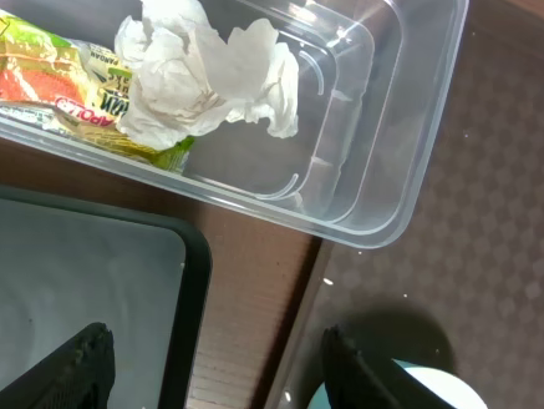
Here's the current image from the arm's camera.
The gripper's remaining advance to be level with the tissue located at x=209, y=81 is 12.9 cm.
